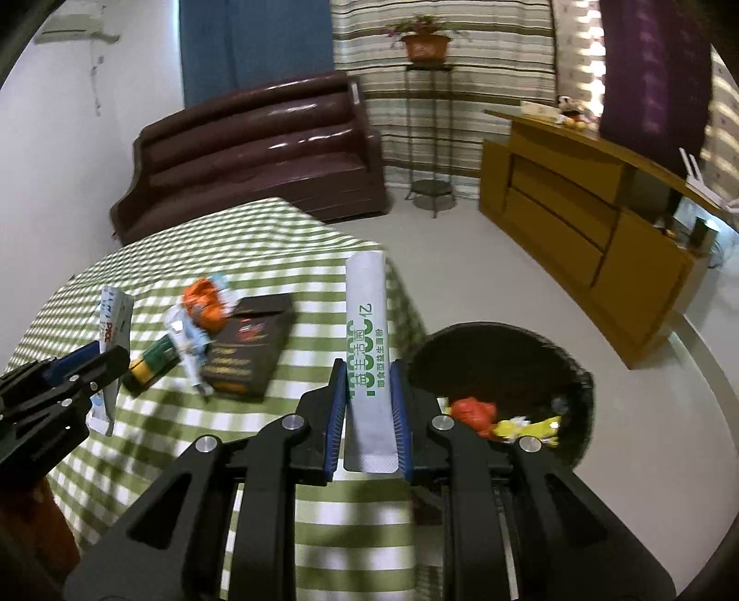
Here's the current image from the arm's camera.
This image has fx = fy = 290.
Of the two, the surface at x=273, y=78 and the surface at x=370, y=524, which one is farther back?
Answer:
the surface at x=273, y=78
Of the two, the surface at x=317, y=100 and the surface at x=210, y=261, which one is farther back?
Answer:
the surface at x=317, y=100
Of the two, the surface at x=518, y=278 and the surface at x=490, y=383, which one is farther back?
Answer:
the surface at x=518, y=278
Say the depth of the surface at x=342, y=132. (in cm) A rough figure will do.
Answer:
approx. 177cm
